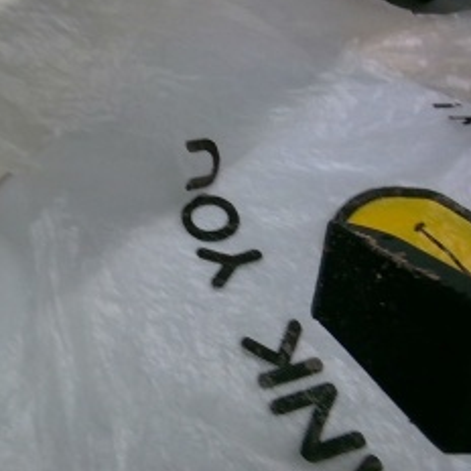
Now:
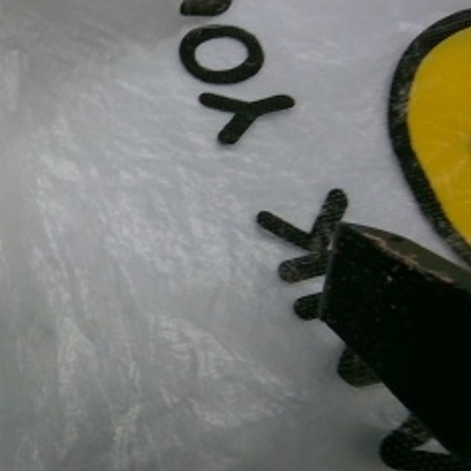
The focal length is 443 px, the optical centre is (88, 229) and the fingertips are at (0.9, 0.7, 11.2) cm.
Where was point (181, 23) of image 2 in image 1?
[184, 195]
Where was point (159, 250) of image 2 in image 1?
[176, 367]
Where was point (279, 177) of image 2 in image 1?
[254, 311]
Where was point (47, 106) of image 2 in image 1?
[96, 262]
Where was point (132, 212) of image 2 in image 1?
[157, 339]
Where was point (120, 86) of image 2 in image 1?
[143, 244]
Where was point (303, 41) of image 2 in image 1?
[265, 208]
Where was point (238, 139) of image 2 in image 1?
[224, 283]
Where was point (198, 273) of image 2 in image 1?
[204, 382]
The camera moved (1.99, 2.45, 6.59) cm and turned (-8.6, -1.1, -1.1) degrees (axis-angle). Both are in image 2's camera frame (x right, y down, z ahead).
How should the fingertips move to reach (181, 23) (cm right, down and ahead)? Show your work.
Same point in image 1: (184, 195)
Lens distortion: small
Without the rotation = (184, 195) rotated by (8.6, 1.1, 1.1) degrees = (197, 129)
Shift in y = 129 − 23 = 106 px
Pixels from centre = 129 − 229 = -100 px
Depth = (focal length × move down − pixels from centre × move ahead) ÷ shift = (443 × 2.45 − (-100) × 6.59) ÷ 106 = (1085.35 − (-659)) ÷ 106 = 1744.35 ÷ 106 = 16.5 cm
Right of the camera = (x − centre x) × depth ÷ focal length = (181 − 88) × 16.5 ÷ 443 = 3.5 cm
Down from the camera = (y − centre y) × depth ÷ focal length = (23 − 229) × 16.5 ÷ 443 = -7.7 cm
Offset = (right, down, depth) − fingertips = (3.5, -7.7, 16.5) − (0.9, 0.7, 11.2) = (2.6, -8.4, 5.3) cm
Between the fingers? no
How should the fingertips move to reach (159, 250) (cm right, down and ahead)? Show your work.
Same point in image 1: (176, 367)
Lens distortion: small
Without the rotation = (176, 367) rotated by (8.6, 1.1, 1.1) degrees = (180, 299)
Shift in y = 299 − 250 = 49 px
Pixels from centre = 299 − 229 = 70 px
Depth = (focal length × move down − pixels from centre × move ahead) ÷ shift = (443 × 2.45 − 70 × 6.59) ÷ 49 = (1085.35 − 461.3) ÷ 49 = 624.05 ÷ 49 = 12.7 cm
Right of the camera = (x − centre x) × depth ÷ focal length = (159 − 88) × 12.7 ÷ 443 = 2.0 cm
Down from the camera = (y − centre y) × depth ÷ focal length = (250 − 229) × 12.7 ÷ 443 = 0.6 cm
Offset = (right, down, depth) − fingertips = (2.0, 0.6, 12.7) − (0.9, 0.7, 11.2) = (1.1, -0.1, 1.5) cm
Between the fingers? maybe
